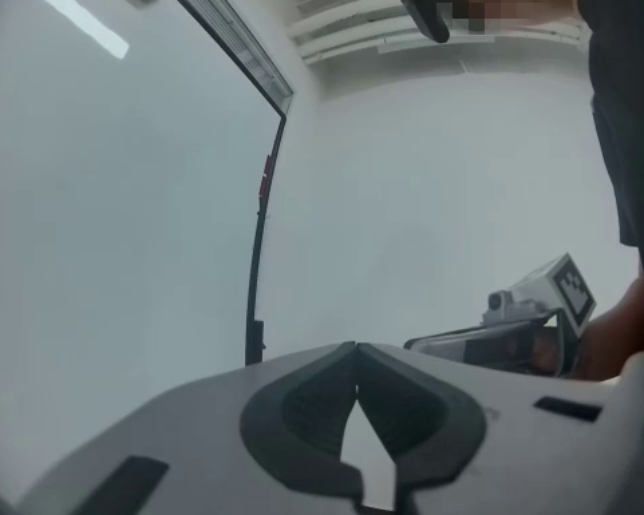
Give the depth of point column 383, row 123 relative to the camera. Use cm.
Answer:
110.5 centimeters
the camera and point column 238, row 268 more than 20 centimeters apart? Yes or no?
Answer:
Yes
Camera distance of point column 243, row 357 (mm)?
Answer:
436 millimeters
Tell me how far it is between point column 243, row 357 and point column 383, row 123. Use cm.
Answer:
140.3 centimeters
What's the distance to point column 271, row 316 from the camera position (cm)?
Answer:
108.9 centimeters
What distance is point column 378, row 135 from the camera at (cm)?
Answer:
110.3 centimeters
